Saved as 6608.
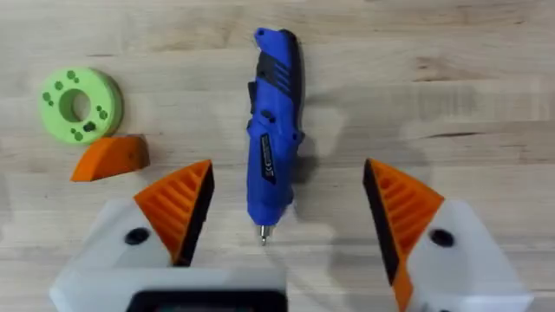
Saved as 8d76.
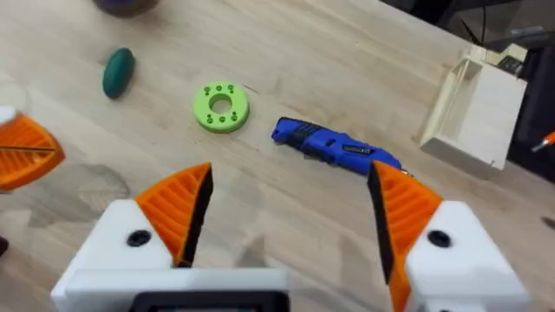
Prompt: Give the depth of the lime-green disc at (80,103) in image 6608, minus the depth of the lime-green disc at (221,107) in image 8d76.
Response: -15.9 cm

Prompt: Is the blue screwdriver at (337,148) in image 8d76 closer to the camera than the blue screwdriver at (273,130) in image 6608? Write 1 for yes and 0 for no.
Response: 0

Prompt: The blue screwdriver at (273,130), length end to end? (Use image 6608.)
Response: 19.7 cm

